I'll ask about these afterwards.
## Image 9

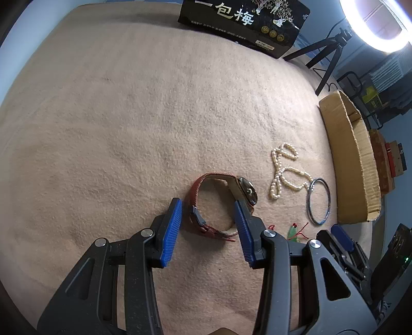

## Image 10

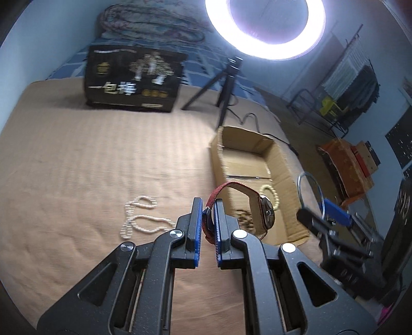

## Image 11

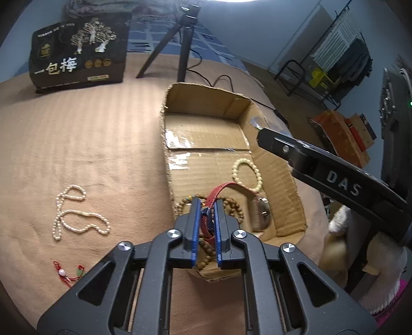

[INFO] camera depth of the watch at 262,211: 8.7 inches
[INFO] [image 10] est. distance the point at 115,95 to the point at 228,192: 12.3 inches
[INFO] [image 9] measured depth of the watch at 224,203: 5.6 inches
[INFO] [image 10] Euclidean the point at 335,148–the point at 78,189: 74.0 inches
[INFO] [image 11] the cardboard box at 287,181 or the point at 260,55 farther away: the point at 260,55
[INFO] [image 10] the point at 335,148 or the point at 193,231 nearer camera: the point at 193,231
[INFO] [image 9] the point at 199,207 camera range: 5.3 inches
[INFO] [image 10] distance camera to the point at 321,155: 55.7 inches
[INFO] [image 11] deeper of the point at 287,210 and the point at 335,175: the point at 287,210
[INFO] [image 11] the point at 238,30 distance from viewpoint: 47.4 inches
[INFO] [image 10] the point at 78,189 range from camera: 7.8 inches
